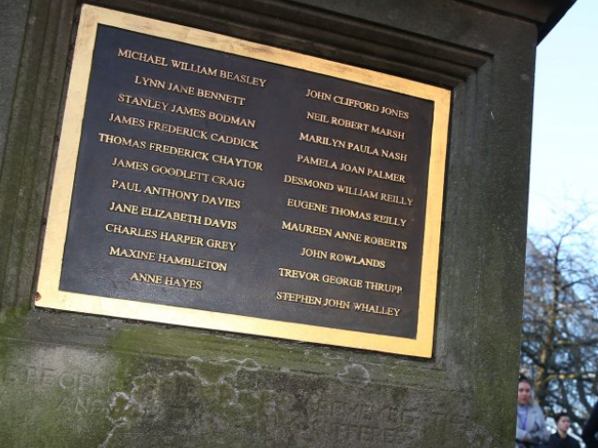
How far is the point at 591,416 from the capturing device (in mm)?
8457

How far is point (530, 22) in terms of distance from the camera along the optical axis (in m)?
4.88

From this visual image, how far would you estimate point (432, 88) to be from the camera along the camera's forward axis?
481cm

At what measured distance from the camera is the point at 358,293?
4464 mm

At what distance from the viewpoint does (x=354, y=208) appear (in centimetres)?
456

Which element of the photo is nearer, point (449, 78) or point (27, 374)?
point (27, 374)

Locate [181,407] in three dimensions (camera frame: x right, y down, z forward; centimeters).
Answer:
(-50, 78, 396)

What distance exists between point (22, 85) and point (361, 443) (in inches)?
86.3

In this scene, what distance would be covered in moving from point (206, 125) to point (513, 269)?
1659mm

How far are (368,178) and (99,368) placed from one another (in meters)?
1.59

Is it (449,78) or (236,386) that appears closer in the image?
(236,386)

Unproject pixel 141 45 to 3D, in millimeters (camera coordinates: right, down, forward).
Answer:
(-746, -848, 4446)

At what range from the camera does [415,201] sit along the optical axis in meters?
4.63

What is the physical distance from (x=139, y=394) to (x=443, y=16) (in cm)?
241

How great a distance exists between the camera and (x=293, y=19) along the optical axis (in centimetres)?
460

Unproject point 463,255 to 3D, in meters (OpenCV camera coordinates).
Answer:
(0.81, 0.15, 4.54)

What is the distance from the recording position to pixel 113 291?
4.17m

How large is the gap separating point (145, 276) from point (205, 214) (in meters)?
0.40

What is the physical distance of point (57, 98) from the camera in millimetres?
4272

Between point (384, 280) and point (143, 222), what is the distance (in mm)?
1187
